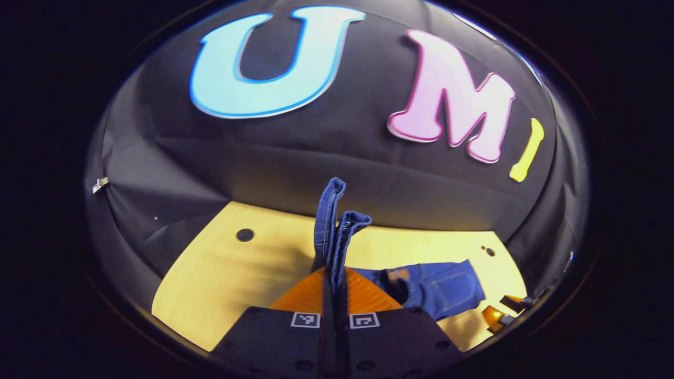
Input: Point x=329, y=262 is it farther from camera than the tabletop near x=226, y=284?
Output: no
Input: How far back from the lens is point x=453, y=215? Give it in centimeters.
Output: Looks like 41.5 centimeters.
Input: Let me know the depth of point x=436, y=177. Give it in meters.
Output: It's 0.325 meters away.
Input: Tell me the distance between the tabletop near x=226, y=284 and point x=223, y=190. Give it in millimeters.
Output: Somewhere around 305 millimeters.
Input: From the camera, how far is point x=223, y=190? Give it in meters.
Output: Maybe 0.423 meters.
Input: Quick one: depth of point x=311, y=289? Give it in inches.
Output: Around 3.9 inches.
